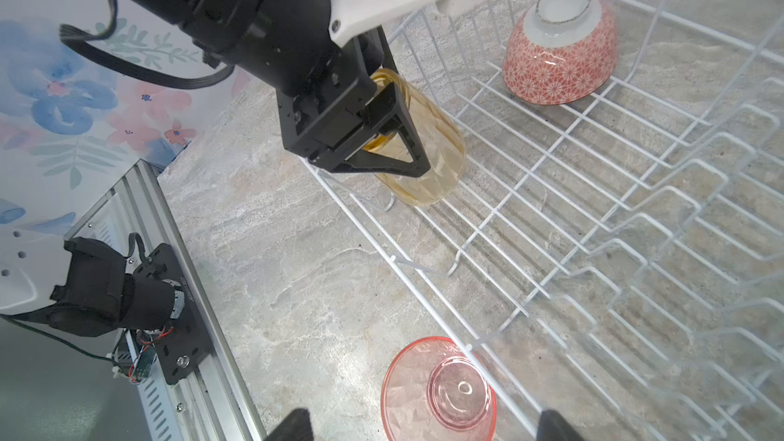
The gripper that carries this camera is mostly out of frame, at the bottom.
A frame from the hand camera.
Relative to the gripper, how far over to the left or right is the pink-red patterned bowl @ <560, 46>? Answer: Right by 133 millimeters.
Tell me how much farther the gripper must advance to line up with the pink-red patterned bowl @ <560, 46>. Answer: 278 millimeters.
